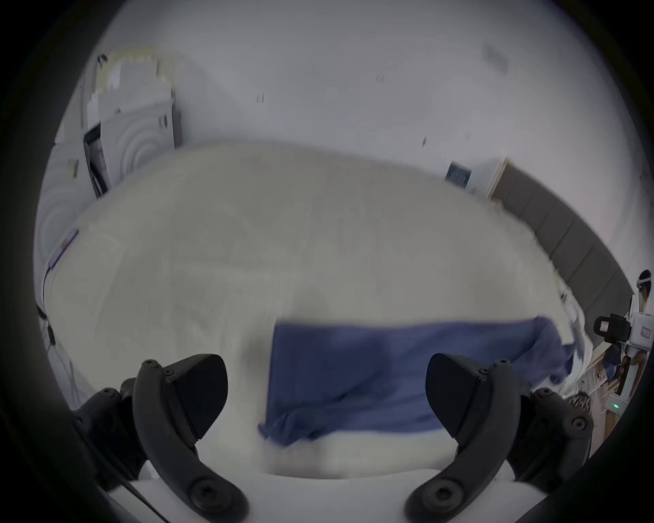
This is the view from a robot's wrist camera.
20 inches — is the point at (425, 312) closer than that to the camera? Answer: yes
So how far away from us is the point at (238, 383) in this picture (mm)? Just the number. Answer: 165
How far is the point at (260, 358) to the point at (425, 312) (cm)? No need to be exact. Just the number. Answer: 24
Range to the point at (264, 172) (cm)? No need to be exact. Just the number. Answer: 53
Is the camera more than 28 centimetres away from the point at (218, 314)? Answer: no
